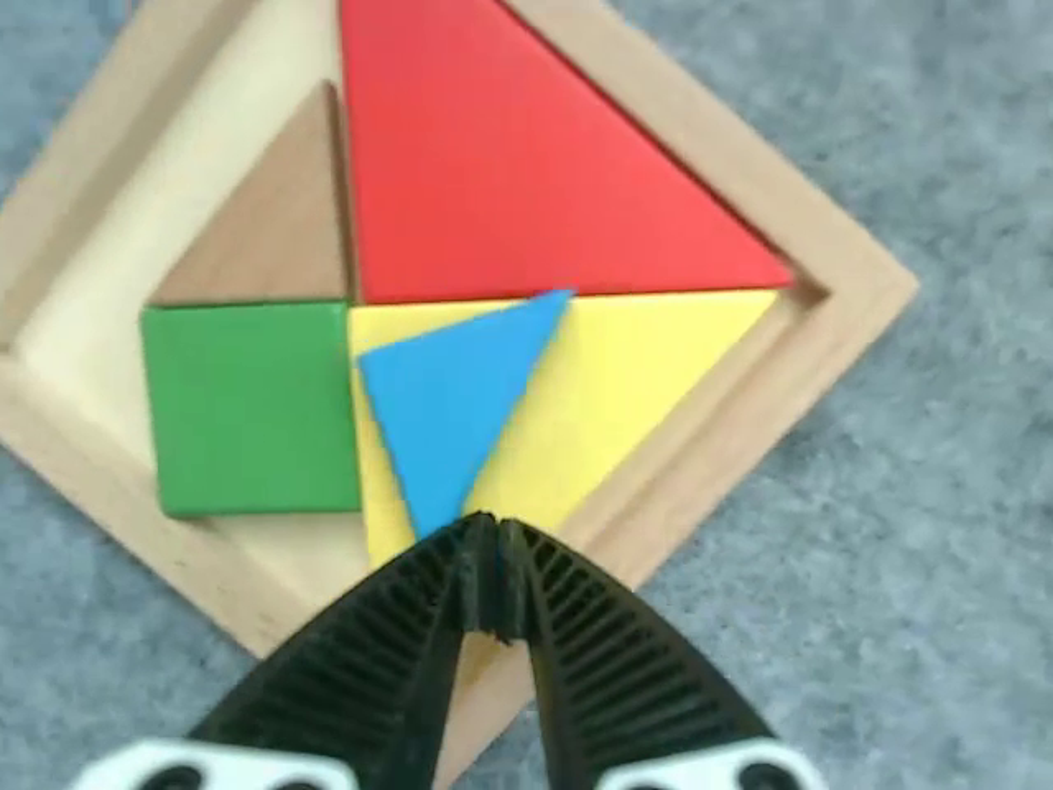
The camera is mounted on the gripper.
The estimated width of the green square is 3.3 centimeters.
